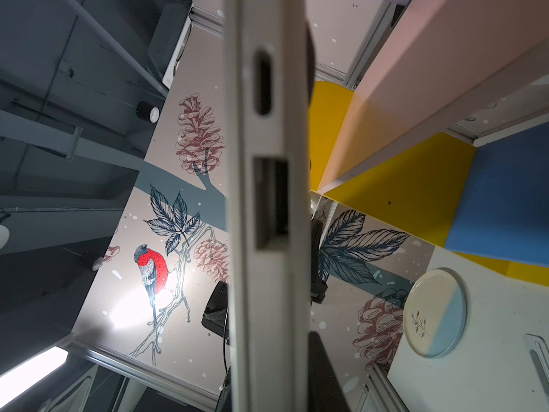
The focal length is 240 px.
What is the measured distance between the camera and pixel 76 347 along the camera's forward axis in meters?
0.743

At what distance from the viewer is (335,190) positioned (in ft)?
1.530

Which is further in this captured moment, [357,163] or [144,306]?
[144,306]

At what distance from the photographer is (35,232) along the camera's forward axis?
205.2cm

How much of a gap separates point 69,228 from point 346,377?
8.770 ft

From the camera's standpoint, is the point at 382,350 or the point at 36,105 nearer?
the point at 382,350

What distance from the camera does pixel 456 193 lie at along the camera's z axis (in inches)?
18.40

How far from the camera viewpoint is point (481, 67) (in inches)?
3.94

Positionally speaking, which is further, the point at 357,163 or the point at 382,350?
the point at 382,350

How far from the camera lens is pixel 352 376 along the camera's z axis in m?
0.778

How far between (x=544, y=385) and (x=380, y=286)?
50.4 cm

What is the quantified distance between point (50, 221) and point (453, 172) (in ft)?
9.291

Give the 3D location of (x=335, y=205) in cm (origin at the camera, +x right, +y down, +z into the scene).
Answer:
(17.5, -0.2, 69.1)

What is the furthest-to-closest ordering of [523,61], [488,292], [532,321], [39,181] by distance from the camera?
[39,181] > [488,292] > [532,321] > [523,61]

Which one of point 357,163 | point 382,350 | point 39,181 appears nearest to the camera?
point 357,163

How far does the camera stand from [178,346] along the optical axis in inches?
30.72

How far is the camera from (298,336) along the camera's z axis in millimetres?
49

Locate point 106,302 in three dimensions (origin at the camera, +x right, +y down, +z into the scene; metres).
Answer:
(-0.534, 0.287, 0.788)

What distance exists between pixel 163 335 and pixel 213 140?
23.76 inches

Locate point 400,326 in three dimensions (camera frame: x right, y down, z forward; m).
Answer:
(0.404, 0.361, 0.772)

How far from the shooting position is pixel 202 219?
0.800 meters

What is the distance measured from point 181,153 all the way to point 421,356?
2.810ft

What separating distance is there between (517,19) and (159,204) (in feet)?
2.793
